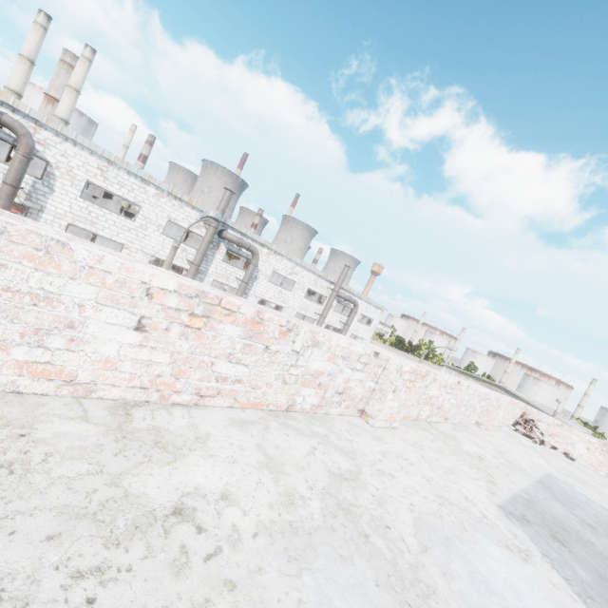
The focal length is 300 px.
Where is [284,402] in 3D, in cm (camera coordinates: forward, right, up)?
(271, -17, -88)

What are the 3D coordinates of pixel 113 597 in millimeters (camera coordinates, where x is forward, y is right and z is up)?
(920, -576, -887)

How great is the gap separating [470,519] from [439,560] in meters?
0.89

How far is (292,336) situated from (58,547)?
5.76 feet

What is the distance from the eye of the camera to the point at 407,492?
2.37m

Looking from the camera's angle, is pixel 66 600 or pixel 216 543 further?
pixel 216 543

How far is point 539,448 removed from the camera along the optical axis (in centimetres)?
759

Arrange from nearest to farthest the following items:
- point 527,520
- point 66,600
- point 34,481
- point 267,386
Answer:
1. point 66,600
2. point 34,481
3. point 267,386
4. point 527,520

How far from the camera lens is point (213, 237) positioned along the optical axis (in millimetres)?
20453

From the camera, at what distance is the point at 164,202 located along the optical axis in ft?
62.7

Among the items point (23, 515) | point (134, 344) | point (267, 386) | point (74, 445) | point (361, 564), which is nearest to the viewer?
point (23, 515)

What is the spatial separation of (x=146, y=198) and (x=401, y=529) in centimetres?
2093

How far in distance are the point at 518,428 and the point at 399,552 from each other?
9.51 metres

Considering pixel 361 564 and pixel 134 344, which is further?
pixel 134 344

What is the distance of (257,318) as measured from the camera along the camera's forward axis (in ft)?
7.34

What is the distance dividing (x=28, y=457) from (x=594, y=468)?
476 inches

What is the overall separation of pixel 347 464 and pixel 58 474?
1.84 m

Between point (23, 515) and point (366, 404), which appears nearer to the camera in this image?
point (23, 515)

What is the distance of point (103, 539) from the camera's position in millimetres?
1060

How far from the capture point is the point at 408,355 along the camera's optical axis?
69.6 meters

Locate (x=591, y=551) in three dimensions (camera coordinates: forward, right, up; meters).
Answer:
(2.92, 2.76, -2.38)

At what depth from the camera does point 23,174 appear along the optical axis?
14.2 meters

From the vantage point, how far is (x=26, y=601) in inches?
32.4
